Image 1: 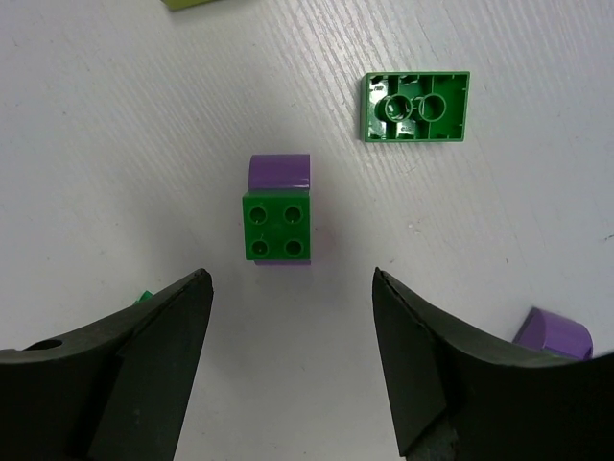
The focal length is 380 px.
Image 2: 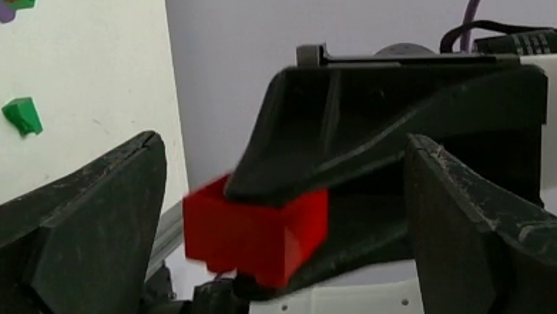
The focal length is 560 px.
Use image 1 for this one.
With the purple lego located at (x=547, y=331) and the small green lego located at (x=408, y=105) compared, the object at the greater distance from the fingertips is the purple lego.
